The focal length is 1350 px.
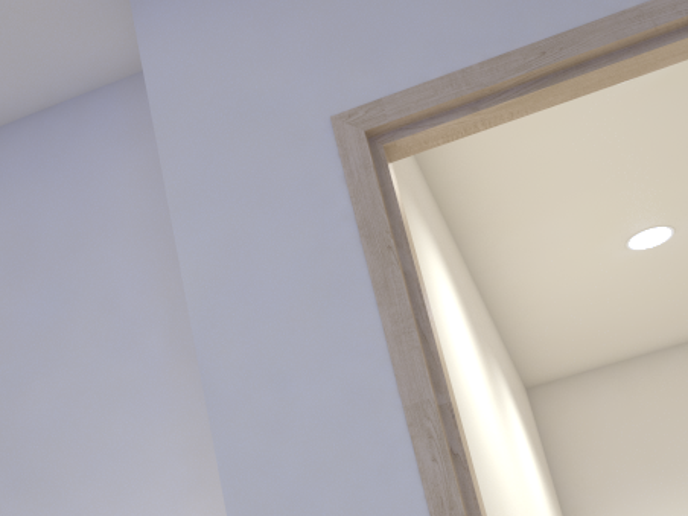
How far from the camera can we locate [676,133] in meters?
3.43

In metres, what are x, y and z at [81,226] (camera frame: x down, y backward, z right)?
(-0.06, -2.60, -0.51)

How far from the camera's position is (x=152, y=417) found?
7.85 feet

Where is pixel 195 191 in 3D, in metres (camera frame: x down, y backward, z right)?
(-0.11, -2.20, -0.24)

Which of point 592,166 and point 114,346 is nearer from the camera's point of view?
point 114,346

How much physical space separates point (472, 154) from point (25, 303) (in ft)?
4.00

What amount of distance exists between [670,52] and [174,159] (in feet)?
2.57

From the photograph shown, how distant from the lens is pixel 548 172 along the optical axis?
3.46 metres

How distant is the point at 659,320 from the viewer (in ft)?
14.8

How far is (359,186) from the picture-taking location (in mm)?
2114

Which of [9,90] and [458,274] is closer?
[9,90]

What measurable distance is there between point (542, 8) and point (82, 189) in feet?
3.18

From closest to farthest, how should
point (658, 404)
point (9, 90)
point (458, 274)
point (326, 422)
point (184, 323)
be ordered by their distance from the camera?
point (326, 422) < point (184, 323) < point (9, 90) < point (458, 274) < point (658, 404)

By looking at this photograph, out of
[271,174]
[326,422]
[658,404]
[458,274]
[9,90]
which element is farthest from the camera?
[658,404]

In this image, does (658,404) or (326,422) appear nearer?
(326,422)

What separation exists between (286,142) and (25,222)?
0.71 m

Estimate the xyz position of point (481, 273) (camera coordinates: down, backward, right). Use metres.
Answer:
(0.05, -3.90, 0.38)

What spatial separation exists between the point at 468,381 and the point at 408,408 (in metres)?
0.84

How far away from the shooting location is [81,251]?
257 centimetres

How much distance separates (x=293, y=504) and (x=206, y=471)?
0.42m

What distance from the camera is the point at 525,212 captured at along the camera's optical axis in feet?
11.9

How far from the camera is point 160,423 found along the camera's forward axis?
93.8 inches

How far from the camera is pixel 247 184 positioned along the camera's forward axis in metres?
2.18
